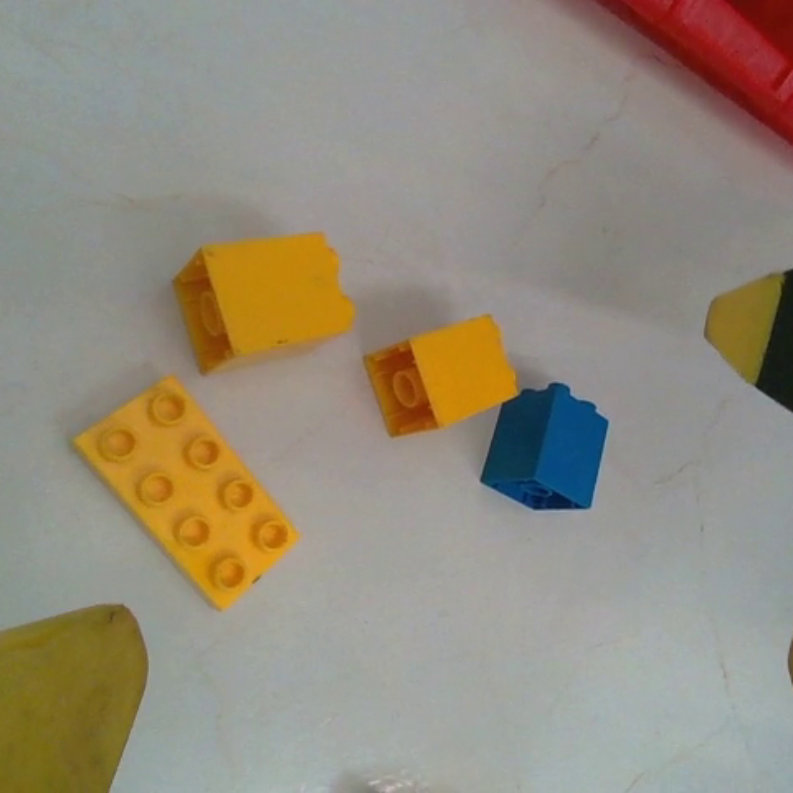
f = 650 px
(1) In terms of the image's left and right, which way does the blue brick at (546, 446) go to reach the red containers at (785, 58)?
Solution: right
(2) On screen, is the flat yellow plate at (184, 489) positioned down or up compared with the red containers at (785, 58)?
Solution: down
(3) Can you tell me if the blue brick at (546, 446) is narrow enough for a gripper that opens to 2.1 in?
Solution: Yes
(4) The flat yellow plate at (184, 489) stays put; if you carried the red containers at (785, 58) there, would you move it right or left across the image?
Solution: left
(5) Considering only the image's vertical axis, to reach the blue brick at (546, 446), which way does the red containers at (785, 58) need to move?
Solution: down
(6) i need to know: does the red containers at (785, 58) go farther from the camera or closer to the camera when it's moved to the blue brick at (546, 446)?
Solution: closer
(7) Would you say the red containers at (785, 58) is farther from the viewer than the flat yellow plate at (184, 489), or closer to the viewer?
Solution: farther
